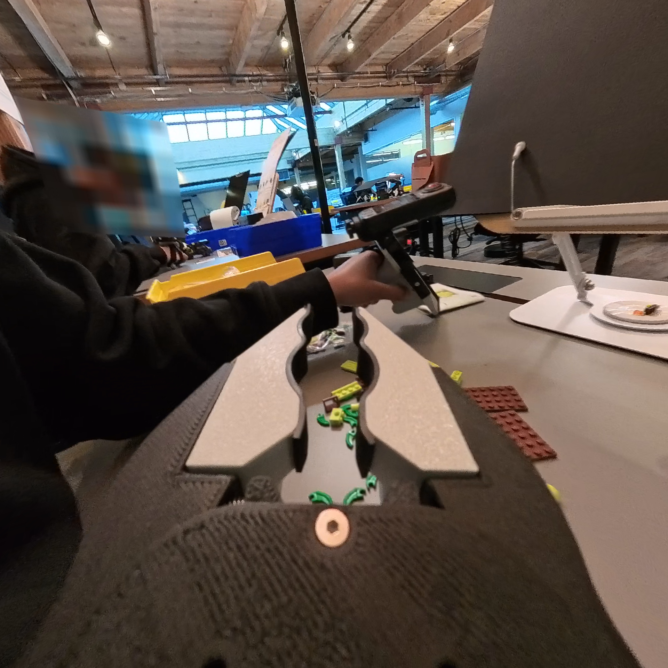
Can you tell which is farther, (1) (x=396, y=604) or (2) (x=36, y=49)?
(2) (x=36, y=49)

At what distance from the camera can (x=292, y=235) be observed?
906 mm

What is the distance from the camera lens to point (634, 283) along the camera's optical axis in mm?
424

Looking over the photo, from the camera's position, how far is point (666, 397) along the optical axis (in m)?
0.230

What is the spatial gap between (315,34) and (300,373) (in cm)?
662.1

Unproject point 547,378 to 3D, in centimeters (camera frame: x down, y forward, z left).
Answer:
(4.4, 27.5, -20.9)

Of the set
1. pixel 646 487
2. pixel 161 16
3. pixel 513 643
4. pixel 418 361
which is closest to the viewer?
pixel 513 643

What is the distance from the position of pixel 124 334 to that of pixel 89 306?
0.142 feet

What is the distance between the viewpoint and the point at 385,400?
8.0 cm

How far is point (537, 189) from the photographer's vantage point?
0.315 metres

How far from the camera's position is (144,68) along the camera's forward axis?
467.4 centimetres

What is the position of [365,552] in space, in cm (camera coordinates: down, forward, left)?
(3.7, 4.7, -0.5)

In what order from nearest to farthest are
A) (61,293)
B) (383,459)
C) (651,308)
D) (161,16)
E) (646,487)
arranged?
(383,459)
(646,487)
(61,293)
(651,308)
(161,16)

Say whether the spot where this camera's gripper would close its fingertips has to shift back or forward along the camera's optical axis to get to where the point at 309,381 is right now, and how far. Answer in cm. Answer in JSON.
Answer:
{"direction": "forward", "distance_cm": 19.3}

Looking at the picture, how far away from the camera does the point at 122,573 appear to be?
0.156 feet

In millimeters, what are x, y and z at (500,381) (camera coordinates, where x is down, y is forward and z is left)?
(48, 282, -167)

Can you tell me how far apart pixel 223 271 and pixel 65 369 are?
478 mm

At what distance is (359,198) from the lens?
315.8 centimetres

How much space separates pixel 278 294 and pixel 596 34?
415 mm

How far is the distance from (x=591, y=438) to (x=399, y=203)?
0.950 feet

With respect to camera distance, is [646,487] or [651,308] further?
[651,308]

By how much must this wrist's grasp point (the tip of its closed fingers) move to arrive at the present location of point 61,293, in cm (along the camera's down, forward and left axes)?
(-2.3, 10.7, 25.3)

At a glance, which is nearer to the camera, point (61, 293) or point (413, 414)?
point (413, 414)

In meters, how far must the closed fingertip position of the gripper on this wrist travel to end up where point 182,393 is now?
0.236

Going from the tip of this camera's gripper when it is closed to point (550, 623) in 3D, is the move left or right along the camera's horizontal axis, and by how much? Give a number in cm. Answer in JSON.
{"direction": "right", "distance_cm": 3.1}

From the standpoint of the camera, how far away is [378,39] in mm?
4992

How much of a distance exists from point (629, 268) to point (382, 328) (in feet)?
9.914
